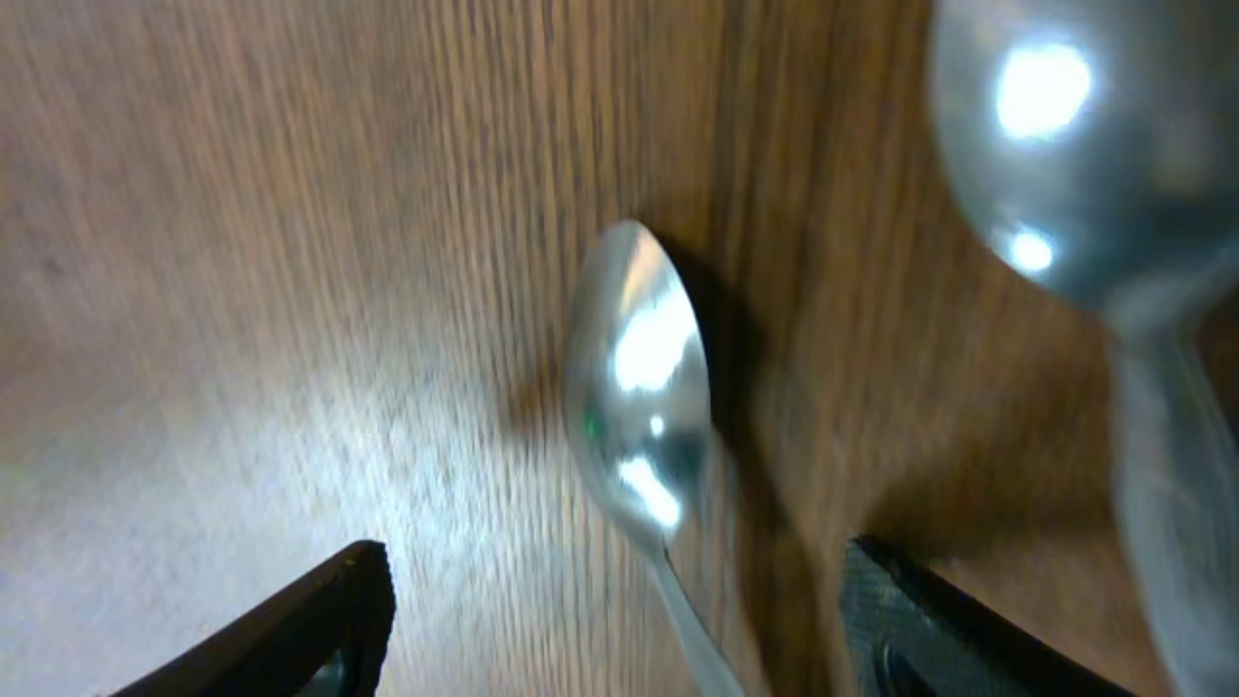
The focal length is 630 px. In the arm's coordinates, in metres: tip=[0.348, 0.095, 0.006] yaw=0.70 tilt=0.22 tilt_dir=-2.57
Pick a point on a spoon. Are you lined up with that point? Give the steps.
Spoon: pixel (639, 426)
Spot straight below the gripper: (627, 537)
Error right in the image ≈ 0.003 m
Error up in the image ≈ 0.025 m
Image right, in the arm's axes = (cos(yaw), sin(yaw)) = (cos(0.70), sin(0.70)) = (0.765, 0.644)
Image up, in the arm's axes = (-sin(yaw), cos(yaw)) = (-0.644, 0.765)
Move = error right * image right + error up * image up = 0.003 * (0.765, 0.644) + 0.025 * (-0.644, 0.765) = (-0.014, 0.021) m
Target = tip + move = (0.348, 0.095) + (-0.014, 0.021) = (0.334, 0.116) m
Length of the move = sqrt((-0.014)^2 + 0.021^2) = 0.025 m
Lined up (within 0.02 m)? 0.025 >= 0.02, so no
